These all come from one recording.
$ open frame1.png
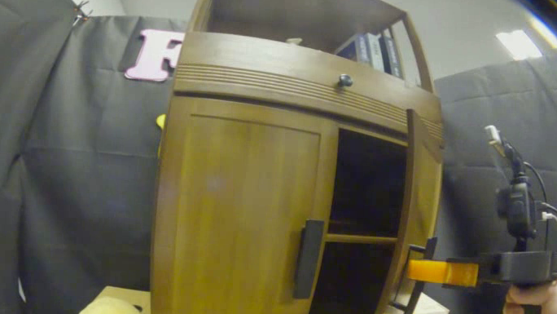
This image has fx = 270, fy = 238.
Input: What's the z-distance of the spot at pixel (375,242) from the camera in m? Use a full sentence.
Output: From the viewpoint of this photo, the spot at pixel (375,242) is 0.494 meters away.
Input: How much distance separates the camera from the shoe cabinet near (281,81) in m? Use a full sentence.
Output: From the lens, the shoe cabinet near (281,81) is about 0.460 meters away.
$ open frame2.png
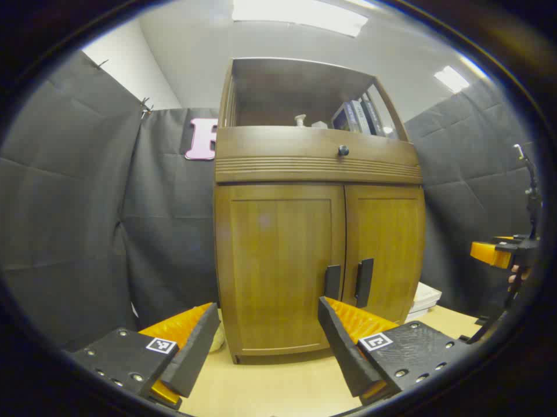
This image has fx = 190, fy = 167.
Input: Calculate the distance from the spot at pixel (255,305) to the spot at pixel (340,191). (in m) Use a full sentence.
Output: Going straight from the spot at pixel (255,305) to the spot at pixel (340,191) covers 0.371 meters.
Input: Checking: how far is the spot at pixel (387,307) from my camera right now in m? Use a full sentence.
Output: The spot at pixel (387,307) is at a depth of 0.430 meters.
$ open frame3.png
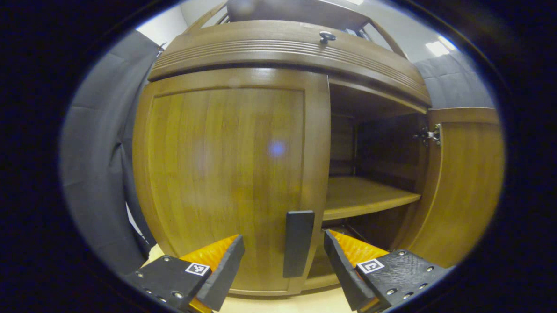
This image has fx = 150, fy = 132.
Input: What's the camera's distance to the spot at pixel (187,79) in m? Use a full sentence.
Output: The range from the camera to the spot at pixel (187,79) is 0.156 meters.
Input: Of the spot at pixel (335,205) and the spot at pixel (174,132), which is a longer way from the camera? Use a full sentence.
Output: Of the spot at pixel (335,205) and the spot at pixel (174,132), the more distant from the viewpoint is the spot at pixel (335,205).
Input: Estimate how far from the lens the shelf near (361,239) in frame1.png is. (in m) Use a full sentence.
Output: The z-distance from the camera to the shelf near (361,239) in frame1.png is 0.484 meters.
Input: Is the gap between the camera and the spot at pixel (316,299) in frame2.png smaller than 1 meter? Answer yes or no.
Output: yes
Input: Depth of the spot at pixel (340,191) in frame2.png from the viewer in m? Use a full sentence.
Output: The spot at pixel (340,191) in frame2.png appears at a camera distance of 0.425 meters.
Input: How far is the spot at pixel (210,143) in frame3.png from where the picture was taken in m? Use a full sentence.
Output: The distance between the lens and the spot at pixel (210,143) in frame3.png is 0.170 meters.
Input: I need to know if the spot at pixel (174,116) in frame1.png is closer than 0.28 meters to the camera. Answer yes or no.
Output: no
